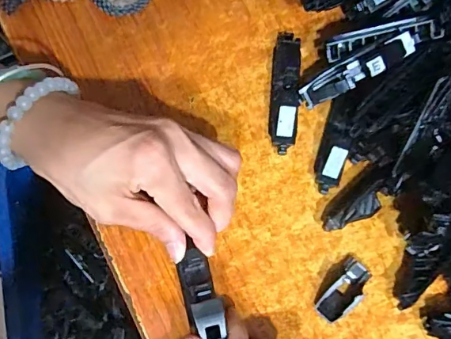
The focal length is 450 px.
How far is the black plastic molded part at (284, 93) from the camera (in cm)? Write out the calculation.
Endpoints: (288, 32), (281, 155)
True size ≈ 8.3 cm
Size in pixels = √((288 - 281)² + (155 - 32)²) = 123 px
Depth = focal length × true size / size in pixels = 450 × 8.3 / 123 = 30.4 cm
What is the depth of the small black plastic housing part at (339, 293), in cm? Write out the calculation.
Endpoints: (365, 265), (318, 313)
True size ≈ 4.2 cm
Size in pixels = √((365 - 318)² + (313 - 265)²) = 67 px
Depth = focal length × true size / size in pixels = 450 × 4.2 / 67 = 28.2 cm
